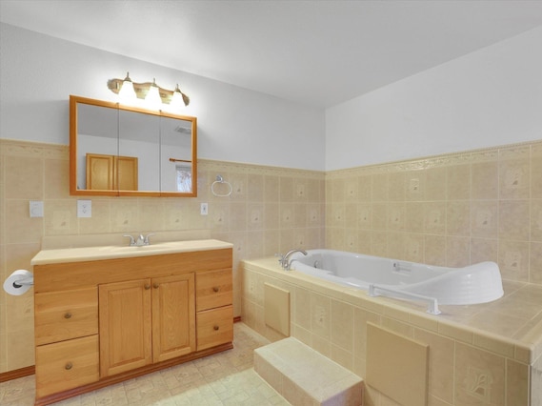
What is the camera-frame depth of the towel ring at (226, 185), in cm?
274.9
